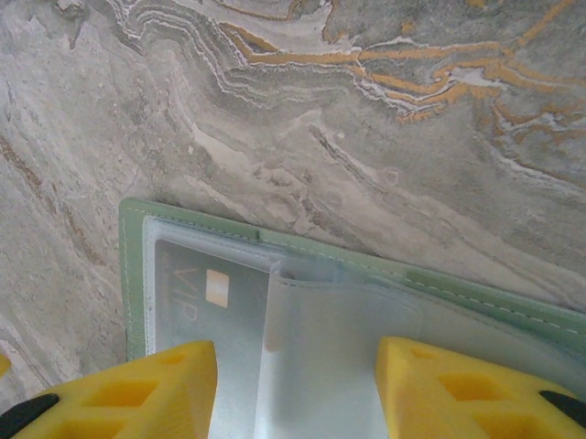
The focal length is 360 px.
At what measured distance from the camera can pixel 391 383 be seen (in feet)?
0.273

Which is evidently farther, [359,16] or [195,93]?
[195,93]

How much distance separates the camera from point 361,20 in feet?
0.280

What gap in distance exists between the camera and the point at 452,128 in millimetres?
80

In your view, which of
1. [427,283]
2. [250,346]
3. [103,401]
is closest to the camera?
[103,401]

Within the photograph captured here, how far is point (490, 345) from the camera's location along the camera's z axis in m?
0.082

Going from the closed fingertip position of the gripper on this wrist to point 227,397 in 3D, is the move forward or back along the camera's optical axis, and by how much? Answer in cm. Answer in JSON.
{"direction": "forward", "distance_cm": 2.8}

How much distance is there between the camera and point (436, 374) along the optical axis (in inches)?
2.76

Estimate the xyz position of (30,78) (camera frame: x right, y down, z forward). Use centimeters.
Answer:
(-11.8, -6.3, 15.8)

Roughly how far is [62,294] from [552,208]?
0.201 metres

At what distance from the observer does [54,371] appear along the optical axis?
7.67 inches

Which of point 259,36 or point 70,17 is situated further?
point 70,17

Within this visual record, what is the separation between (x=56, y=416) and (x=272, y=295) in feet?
0.180

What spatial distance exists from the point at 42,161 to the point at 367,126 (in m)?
0.155

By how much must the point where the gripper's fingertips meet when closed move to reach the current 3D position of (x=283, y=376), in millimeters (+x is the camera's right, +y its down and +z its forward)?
(-4, 10, 11)

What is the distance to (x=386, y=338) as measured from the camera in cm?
8.8

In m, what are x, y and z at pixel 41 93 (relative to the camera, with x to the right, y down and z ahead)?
(-0.111, -0.056, 0.156)

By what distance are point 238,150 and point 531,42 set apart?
0.076m

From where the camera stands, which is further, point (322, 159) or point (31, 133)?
point (31, 133)

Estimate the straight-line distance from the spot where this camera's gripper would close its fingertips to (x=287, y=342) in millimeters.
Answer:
9

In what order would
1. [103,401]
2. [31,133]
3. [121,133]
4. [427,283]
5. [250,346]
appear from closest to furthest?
[103,401] < [427,283] < [250,346] < [121,133] < [31,133]

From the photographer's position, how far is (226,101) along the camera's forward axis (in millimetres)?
108

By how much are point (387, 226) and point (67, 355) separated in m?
0.184

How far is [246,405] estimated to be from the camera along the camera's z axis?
0.120 metres

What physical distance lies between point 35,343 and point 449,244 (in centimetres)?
22.6

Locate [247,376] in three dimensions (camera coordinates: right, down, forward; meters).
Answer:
(-0.015, 0.050, 0.114)

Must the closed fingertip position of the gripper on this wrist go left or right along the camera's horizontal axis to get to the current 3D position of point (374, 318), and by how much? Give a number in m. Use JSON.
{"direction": "right", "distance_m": 0.020}
